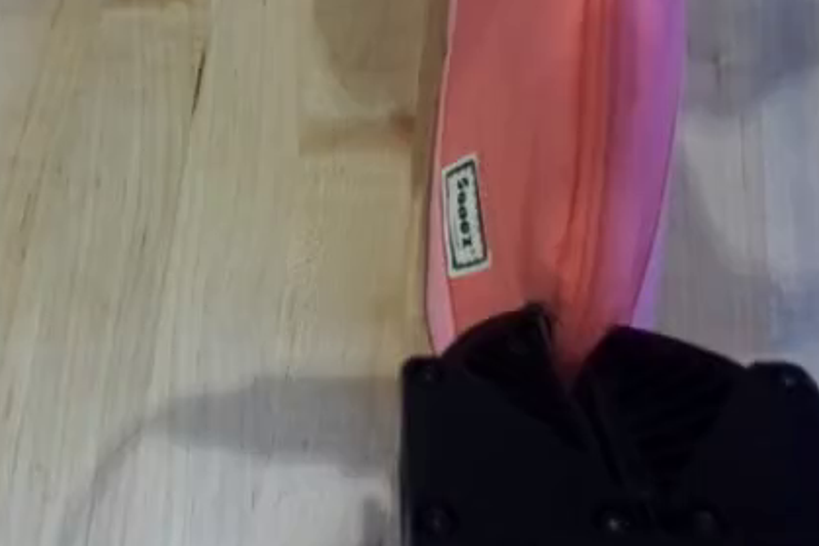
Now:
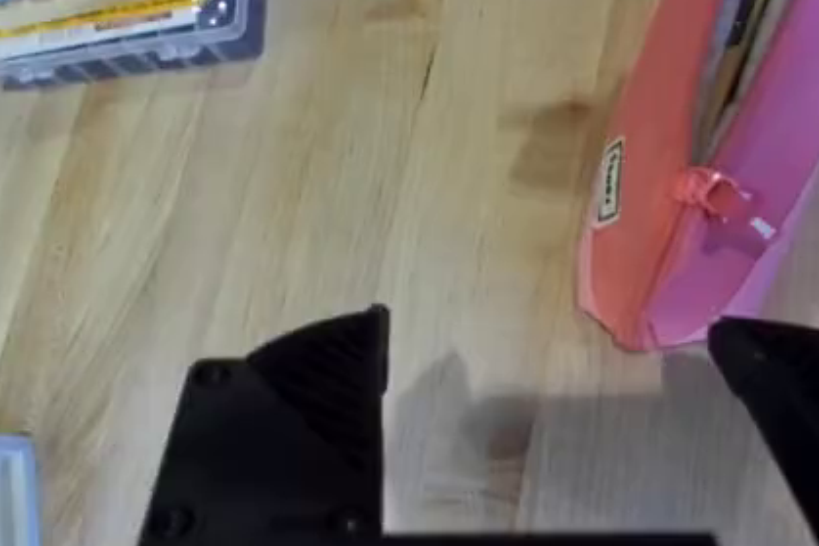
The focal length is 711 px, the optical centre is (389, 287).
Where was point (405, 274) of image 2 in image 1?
[191, 355]
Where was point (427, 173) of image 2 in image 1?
[209, 212]
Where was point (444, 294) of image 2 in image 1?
[247, 378]
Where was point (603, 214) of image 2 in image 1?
[460, 259]
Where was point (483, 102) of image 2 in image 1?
[278, 115]
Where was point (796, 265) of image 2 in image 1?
[672, 306]
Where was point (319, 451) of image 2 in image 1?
on the gripper
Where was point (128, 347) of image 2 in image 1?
out of view
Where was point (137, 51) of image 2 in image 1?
out of view
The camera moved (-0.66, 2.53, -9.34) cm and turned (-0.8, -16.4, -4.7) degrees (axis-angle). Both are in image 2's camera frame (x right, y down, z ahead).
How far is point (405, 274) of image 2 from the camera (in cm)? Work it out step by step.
Match in image 1: (191, 355)
Lens distortion: small
Corrected for the turn = (191, 355) rotated by (0.8, 16.4, 4.7) degrees = (395, 335)
Disparity in y = 335 − 274 = 61 px
Pixels from centre = 335 − 287 = 48 px
Depth = (focal length × move down − pixels from centre × move ahead) ÷ disparity = (711 × 2.53 − 48 × (-9.34)) ÷ 61 = (1798.83 − (-448.32)) ÷ 61 = 2247.15 ÷ 61 = 36.8 cm
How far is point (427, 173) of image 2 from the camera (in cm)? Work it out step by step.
Match in image 1: (209, 212)
Lens distortion: small
Corrected for the turn = (209, 212) rotated by (0.8, 16.4, 4.7) degrees = (423, 198)
Disparity in y = 198 − 173 = 25 px
Pixels from centre = 198 − 287 = -89 px
Depth = (focal length × move down − pixels from centre × move ahead) ÷ disparity = (711 × 2.53 − (-89) × (-9.34)) ÷ 25 = (1798.83 − 831.26) ÷ 25 = 967.57 ÷ 25 = 38.7 cm
